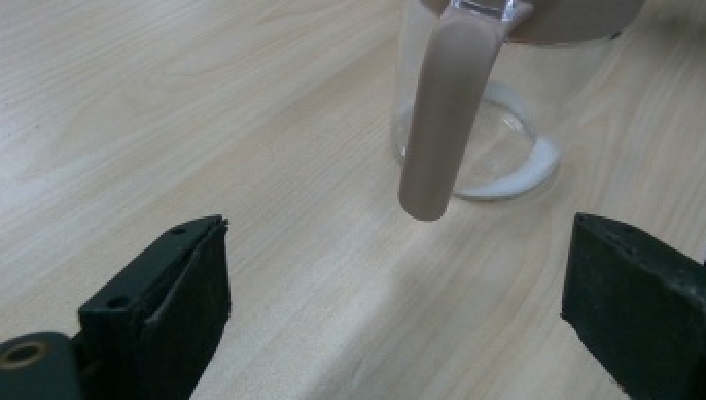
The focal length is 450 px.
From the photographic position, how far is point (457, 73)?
4.58 inches

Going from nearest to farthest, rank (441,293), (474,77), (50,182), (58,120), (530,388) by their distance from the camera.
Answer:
(474,77) < (530,388) < (441,293) < (50,182) < (58,120)

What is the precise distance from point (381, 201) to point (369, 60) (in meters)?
0.104

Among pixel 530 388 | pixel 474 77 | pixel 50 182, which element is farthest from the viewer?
pixel 50 182

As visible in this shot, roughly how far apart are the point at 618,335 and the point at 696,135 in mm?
204

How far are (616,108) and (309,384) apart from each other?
0.694ft

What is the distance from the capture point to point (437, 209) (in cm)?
15.1

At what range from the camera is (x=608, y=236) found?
0.083m

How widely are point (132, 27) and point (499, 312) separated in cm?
26.0

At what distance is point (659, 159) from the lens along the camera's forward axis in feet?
0.697

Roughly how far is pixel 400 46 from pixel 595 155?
0.112 metres

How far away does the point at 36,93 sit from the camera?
230 millimetres

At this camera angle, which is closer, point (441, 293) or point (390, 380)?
point (390, 380)

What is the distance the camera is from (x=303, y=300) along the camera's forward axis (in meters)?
0.162

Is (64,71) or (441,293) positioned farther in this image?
(64,71)

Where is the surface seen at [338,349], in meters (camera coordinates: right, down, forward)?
(-0.005, 0.051, 0.151)

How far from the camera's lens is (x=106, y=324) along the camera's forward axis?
0.205ft

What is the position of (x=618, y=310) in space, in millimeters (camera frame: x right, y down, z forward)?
(47, 20, 78)

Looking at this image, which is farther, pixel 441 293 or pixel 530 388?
pixel 441 293

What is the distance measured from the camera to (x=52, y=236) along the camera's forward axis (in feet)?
0.579

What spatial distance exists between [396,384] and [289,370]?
0.116 ft

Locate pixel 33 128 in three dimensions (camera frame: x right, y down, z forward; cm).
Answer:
(-15.1, -3.4, 21.4)

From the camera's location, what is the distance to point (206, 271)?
3.37 inches
